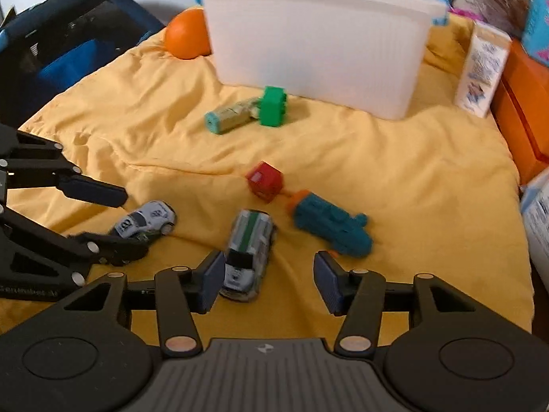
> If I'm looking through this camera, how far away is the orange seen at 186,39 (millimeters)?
About 392 millimeters from the camera.
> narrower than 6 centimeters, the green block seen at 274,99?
Yes.
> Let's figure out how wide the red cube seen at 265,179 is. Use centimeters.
It's about 2.6 centimeters across.
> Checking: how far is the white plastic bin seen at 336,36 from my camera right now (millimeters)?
Close to 252 millimeters.
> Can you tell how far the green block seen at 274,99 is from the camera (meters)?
Its depth is about 0.279 meters.
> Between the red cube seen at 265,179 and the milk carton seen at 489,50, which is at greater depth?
It would be the milk carton.
